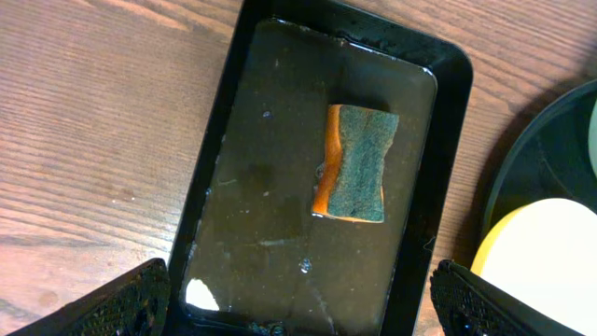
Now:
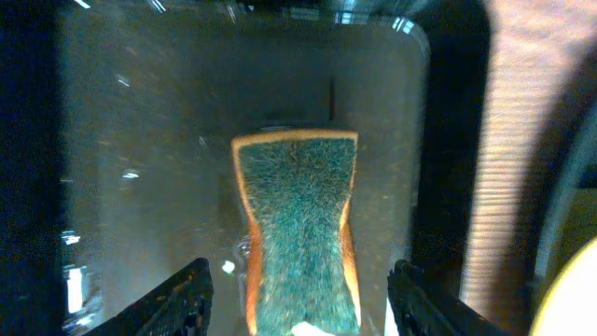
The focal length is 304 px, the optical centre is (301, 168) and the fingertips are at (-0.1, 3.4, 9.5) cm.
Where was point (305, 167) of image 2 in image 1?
[370, 125]
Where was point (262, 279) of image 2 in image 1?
[338, 177]
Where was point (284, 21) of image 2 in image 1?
[367, 53]
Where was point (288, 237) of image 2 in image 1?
[356, 159]
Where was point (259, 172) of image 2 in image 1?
[350, 119]
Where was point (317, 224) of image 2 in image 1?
[372, 155]
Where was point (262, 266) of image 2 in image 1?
[340, 170]
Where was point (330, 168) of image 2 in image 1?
[384, 127]
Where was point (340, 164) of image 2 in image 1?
[390, 126]
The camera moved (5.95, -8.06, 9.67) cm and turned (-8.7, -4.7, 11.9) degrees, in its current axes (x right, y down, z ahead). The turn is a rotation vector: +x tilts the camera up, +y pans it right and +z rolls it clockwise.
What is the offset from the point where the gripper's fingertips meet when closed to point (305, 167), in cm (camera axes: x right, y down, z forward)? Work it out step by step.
In image 1: (370, 125)
Lens distortion: small
Corrected for the turn = (370, 125) rotated by (8.7, 4.7, -11.9) degrees = (384, 58)
Disparity in y = 58 - 167 = -109 px
Pixels from centre = 58 - 168 = -110 px
Depth = (focal length × move down - pixels from centre × move ahead) / disparity = (304 × (-8.06) - (-110) × 9.67) / (-109) = (-2450.24 - (-1063.7)) / (-109) = -1386.54 / (-109) = 12.7 cm
Right of the camera = (x - centre x) × depth / focal length = (305 - 301) × 12.7 / 304 = 0.2 cm
Down from the camera = (y - centre y) × depth / focal length = (167 - 168) × 12.7 / 304 = 0.0 cm
Offset = (right, down, depth) - fingertips = (0.2, 0.0, 12.7) - (-0.1, 3.4, 9.5) = (0.3, -3.4, 3.2) cm
Between the fingers? no
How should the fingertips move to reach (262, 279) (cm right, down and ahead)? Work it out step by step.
In image 1: (338, 177)
Lens distortion: small
Corrected for the turn = (338, 177) rotated by (8.7, 4.7, -11.9) degrees = (360, 120)
Disparity in y = 120 - 279 = -159 px
Pixels from centre = 120 - 168 = -48 px
Depth = (focal length × move down - pixels from centre × move ahead) / disparity = (304 × (-8.06) - (-48) × 9.67) / (-159) = (-2450.24 - (-464.16)) / (-159) = -1986.08 / (-159) = 12.5 cm
Right of the camera = (x - centre x) × depth / focal length = (262 - 301) × 12.5 / 304 = -1.6 cm
Down from the camera = (y - centre y) × depth / focal length = (279 - 168) × 12.5 / 304 = 4.6 cm
Offset = (right, down, depth) - fingertips = (-1.6, 4.6, 12.5) - (-0.1, 3.4, 9.5) = (-1.5, 1.2, 3.0) cm
Between the fingers? no
